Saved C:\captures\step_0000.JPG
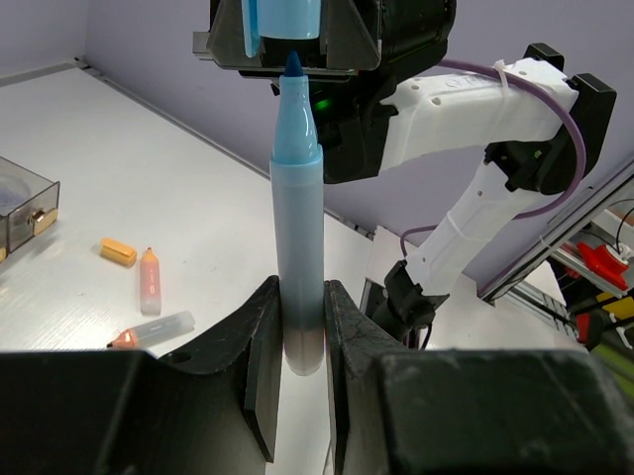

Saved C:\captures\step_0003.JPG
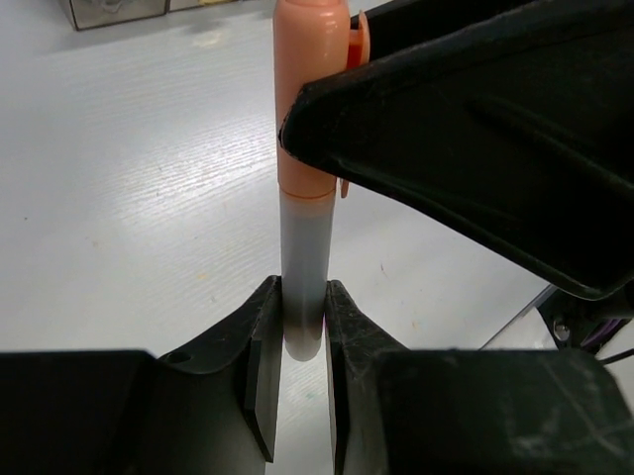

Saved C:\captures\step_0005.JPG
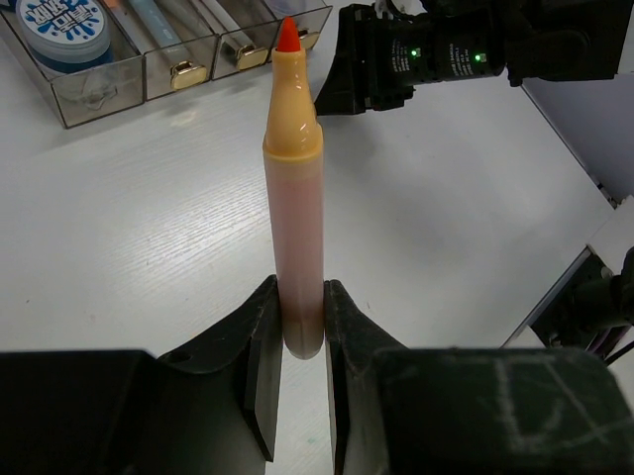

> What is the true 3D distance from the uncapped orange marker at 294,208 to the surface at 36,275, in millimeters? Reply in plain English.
Best guess: 300 mm.
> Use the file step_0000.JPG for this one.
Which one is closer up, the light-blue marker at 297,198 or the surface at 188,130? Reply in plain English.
The light-blue marker at 297,198, I think.
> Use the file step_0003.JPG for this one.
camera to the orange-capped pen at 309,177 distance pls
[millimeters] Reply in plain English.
It's about 84 mm away.
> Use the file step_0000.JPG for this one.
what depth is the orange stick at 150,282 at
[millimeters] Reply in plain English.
About 496 mm.
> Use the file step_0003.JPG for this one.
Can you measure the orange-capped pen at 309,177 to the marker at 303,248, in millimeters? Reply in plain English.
Best guess: 22 mm.
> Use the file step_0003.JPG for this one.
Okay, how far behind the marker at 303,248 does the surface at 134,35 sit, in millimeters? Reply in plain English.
Estimated 225 mm.
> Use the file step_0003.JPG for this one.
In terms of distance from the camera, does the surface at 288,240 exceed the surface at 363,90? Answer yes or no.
yes
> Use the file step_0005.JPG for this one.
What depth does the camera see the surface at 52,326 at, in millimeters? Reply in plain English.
The camera is 291 mm from the surface at 52,326.
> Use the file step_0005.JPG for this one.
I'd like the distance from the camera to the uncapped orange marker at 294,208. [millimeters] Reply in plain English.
91 mm or so.
